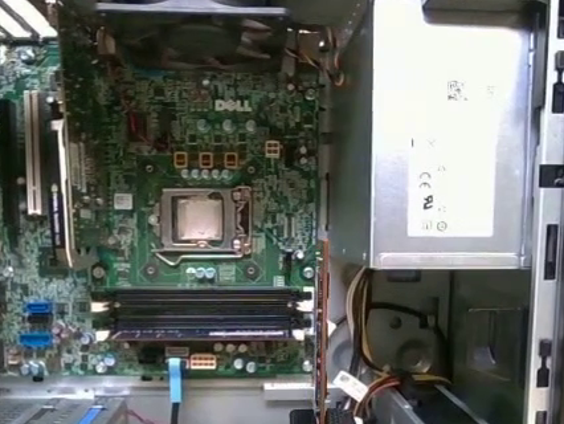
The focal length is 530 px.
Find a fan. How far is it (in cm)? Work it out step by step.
Pixel: (179, 15)
Endpoints: (105, 16), (289, 16)
Apparent size = 289 - 105 = 184 px
True size ≈ 8.6 cm
Depth = focal length · true size / apparent size = 530 · 8.6 / 184 = 24.8 cm
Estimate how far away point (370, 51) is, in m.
0.26
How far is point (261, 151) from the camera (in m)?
0.39
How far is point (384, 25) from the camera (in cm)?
24.5
